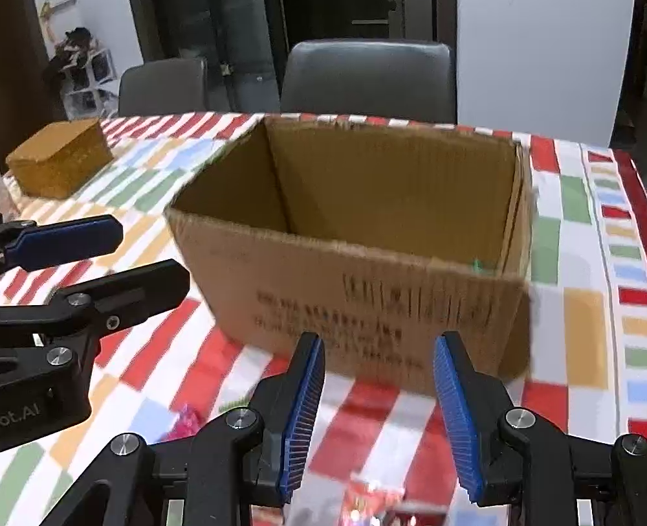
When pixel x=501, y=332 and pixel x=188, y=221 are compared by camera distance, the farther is pixel x=188, y=221.
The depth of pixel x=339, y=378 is 31.8 cm.
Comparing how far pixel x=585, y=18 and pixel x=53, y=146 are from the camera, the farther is pixel x=585, y=18.
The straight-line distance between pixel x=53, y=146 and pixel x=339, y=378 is 69.5 cm.
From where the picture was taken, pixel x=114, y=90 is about 180.3 cm away.
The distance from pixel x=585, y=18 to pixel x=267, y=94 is 142.4 cm.
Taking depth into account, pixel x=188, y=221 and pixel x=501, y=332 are 20.1 cm apart.
